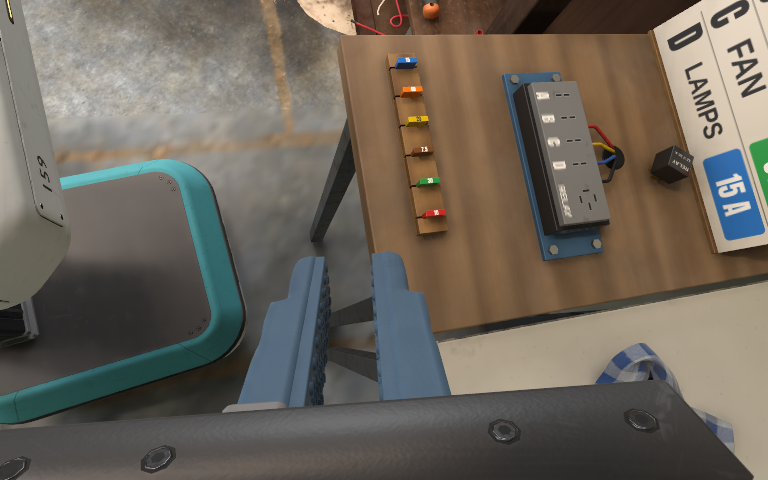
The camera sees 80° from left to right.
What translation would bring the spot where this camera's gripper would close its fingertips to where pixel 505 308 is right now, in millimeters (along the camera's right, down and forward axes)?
(127, 51, 271)

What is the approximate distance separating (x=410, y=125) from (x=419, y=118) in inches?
0.45

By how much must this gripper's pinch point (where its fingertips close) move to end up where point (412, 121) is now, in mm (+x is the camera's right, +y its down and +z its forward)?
(38, -123, 260)

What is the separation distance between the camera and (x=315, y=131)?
1.299 m

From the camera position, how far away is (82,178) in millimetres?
902

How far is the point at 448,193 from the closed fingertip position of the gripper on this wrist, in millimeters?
297

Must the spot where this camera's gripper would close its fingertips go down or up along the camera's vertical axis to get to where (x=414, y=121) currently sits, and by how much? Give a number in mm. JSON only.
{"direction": "up", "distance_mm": 123}

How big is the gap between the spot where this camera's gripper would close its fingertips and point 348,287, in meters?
1.077

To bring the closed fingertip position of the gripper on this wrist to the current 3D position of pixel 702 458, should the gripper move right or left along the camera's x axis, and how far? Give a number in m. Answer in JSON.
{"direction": "right", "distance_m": 0.055}

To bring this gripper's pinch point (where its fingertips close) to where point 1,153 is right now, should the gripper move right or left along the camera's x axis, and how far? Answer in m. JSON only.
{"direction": "left", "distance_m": 0.246}

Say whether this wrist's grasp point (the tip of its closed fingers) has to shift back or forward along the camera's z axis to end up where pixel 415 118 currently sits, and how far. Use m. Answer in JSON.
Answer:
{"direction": "forward", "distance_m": 0.261}

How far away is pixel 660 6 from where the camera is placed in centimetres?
71.5

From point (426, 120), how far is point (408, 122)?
0.056ft

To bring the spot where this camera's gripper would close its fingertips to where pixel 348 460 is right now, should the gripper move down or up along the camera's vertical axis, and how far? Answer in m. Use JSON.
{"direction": "down", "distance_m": 0.017}

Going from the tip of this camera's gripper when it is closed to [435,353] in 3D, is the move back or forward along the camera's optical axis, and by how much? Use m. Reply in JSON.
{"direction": "back", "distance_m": 0.057}

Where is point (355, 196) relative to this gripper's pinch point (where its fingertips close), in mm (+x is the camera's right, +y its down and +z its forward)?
(-68, -136, 1124)

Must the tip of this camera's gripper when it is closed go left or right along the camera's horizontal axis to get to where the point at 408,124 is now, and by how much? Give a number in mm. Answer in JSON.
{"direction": "right", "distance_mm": 35}

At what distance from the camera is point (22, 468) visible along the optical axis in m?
0.065

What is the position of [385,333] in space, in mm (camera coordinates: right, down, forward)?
(0, 23, 115)
